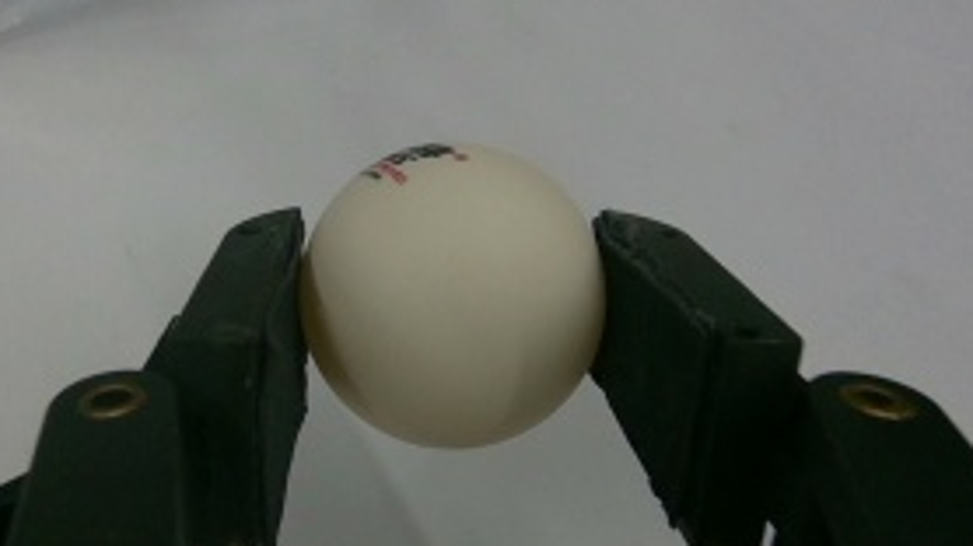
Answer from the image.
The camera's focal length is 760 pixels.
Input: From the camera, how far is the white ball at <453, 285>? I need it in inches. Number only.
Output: 2.8
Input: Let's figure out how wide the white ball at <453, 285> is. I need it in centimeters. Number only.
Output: 3.2
